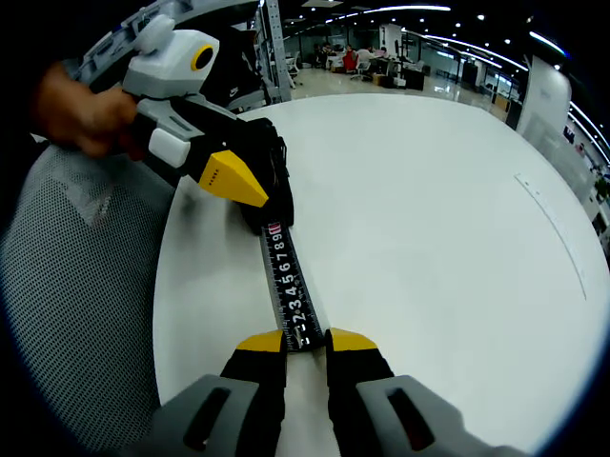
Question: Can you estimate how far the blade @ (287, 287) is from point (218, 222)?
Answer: 11.0 cm.

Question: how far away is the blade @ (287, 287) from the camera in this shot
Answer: 13.8 cm.

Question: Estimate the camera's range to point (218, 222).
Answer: 19.6 cm.

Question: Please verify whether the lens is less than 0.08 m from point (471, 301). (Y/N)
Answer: N.

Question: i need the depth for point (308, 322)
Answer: 11.8 cm.

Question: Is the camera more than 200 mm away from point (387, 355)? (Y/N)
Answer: N.

